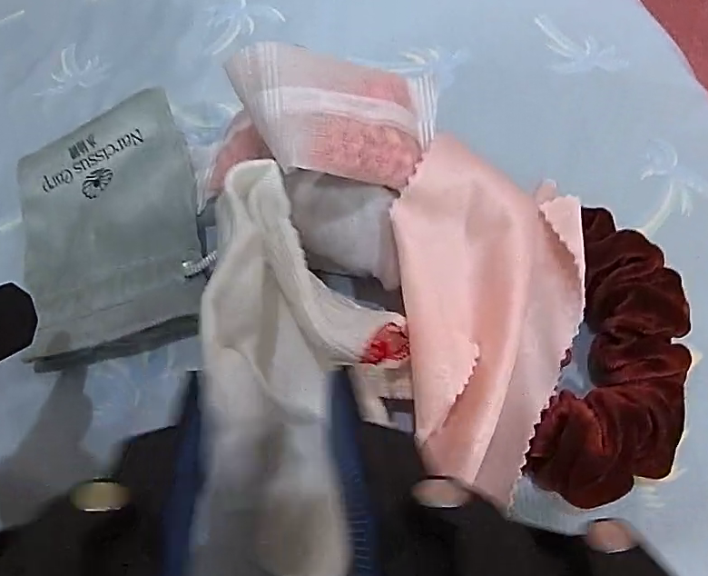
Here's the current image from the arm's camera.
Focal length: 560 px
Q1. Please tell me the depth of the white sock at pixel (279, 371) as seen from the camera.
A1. Depth: 12.6 centimetres.

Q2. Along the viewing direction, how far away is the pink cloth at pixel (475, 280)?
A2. The pink cloth at pixel (475, 280) sits about 13.7 centimetres away.

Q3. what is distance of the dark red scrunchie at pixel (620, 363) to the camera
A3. The camera is 14.0 centimetres from the dark red scrunchie at pixel (620, 363).

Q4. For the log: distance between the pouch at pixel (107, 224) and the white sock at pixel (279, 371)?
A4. Roughly 9.7 centimetres.

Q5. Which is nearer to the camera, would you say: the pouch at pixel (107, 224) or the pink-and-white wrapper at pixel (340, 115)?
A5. The pink-and-white wrapper is closer to the camera.

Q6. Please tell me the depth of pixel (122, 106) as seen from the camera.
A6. I'd say 19.1 centimetres.

